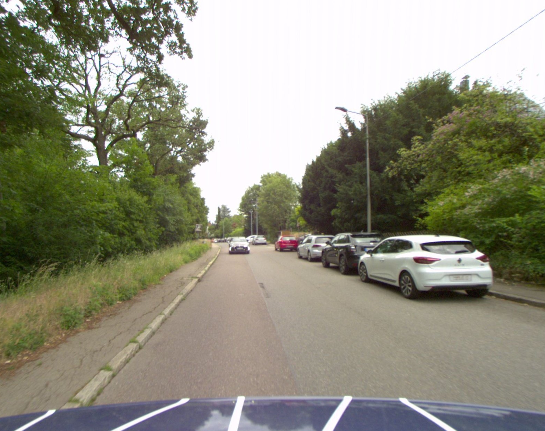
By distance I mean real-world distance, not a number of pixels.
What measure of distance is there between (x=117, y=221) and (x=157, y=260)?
14.3 ft

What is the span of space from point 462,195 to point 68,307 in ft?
37.3

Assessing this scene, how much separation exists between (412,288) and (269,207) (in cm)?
4256

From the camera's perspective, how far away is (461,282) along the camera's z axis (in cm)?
687

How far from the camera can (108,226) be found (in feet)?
44.5

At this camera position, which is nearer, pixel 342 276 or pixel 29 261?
pixel 29 261

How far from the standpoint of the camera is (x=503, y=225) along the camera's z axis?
30.7 ft

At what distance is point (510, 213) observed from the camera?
32.0 ft

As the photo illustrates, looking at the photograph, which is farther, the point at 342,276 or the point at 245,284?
the point at 342,276

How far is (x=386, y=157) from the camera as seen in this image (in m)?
17.0

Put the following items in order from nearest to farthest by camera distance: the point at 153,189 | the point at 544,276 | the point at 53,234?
the point at 544,276 → the point at 53,234 → the point at 153,189

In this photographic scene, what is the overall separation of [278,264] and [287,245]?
10934mm

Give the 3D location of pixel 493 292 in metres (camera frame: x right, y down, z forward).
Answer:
(4.54, 1.62, 6.95)

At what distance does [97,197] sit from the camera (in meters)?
14.0

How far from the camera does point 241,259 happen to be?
20.5 metres

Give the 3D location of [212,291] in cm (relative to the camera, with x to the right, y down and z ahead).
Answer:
(-183, 231, 928)

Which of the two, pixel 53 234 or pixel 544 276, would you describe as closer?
pixel 544 276

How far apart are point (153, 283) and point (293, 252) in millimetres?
16772

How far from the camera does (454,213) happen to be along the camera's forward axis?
10.9 m

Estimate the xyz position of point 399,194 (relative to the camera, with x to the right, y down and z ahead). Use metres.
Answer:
(6.43, -1.02, 17.20)

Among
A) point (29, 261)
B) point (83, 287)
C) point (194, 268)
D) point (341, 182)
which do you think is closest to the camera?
point (83, 287)

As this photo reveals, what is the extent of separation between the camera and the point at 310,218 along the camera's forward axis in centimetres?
2521

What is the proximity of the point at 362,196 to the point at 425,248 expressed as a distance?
34.7 ft
